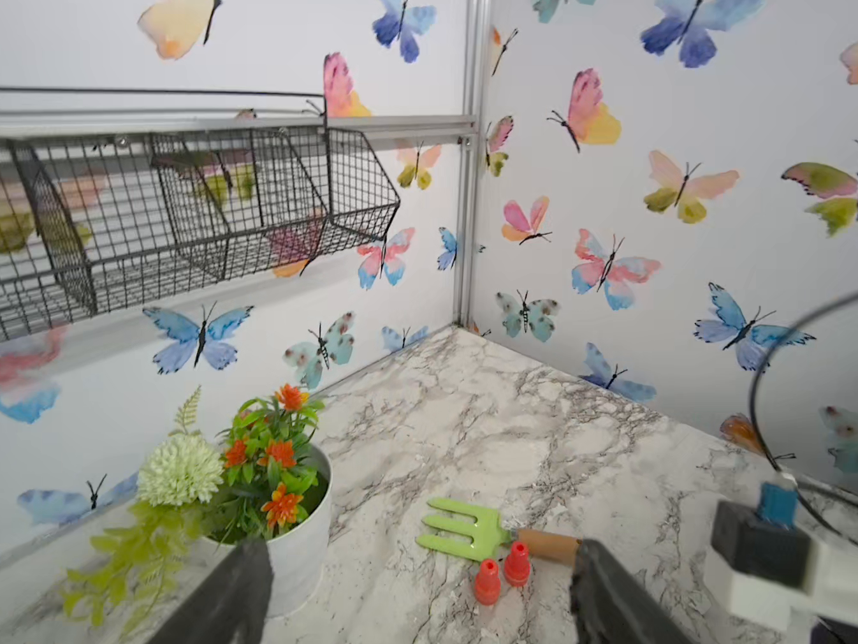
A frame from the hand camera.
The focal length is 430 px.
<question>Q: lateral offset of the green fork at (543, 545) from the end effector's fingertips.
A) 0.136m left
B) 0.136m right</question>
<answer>B) 0.136m right</answer>
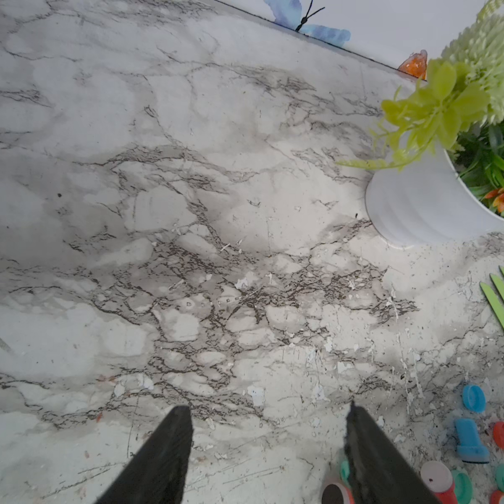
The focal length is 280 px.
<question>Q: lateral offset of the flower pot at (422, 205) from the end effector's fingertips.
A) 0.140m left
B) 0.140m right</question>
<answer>B) 0.140m right</answer>
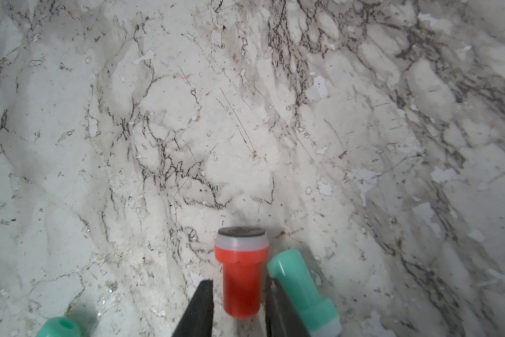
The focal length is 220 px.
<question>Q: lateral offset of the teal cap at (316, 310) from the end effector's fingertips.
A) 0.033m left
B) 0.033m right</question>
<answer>B) 0.033m right</answer>
